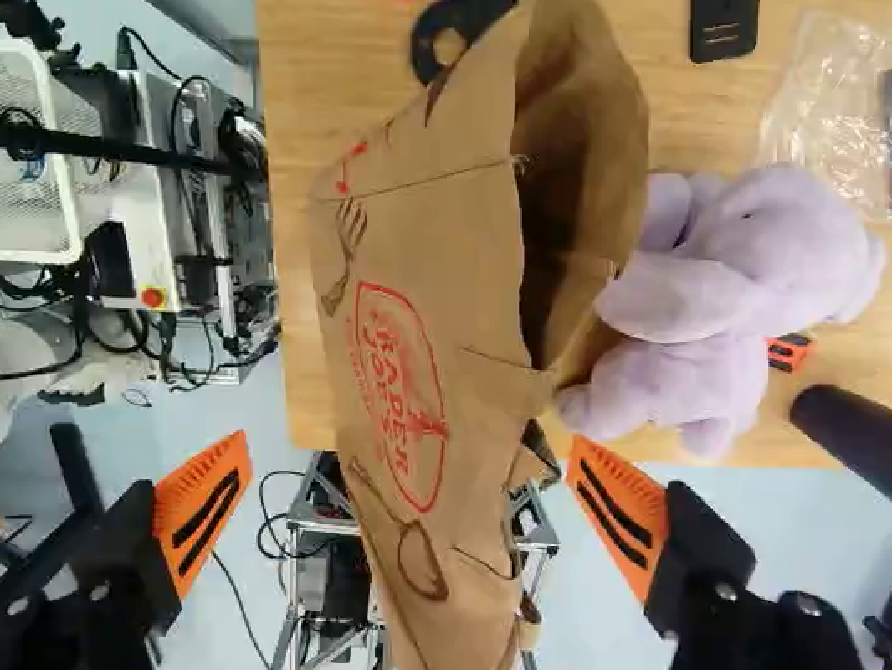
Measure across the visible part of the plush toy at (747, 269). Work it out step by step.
Real size ≈ 23.5 cm
Edges: (679, 426), (792, 167)
Size in the image = sqrt((792 - 679)^2 + (426 - 167)^2) = 283 px
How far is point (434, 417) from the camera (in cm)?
24.7
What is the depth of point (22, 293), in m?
0.65
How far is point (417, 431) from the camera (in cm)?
28.6
